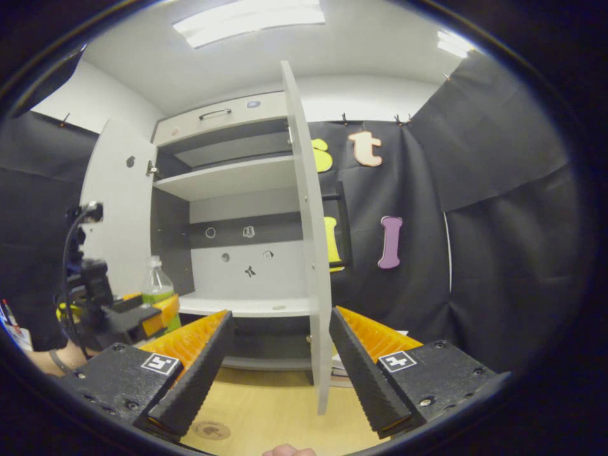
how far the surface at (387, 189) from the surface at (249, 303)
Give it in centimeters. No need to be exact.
88 cm
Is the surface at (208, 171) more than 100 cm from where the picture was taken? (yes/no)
no
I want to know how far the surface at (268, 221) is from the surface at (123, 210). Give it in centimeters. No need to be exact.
50 cm
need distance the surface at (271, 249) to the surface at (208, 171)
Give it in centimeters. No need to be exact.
39 cm
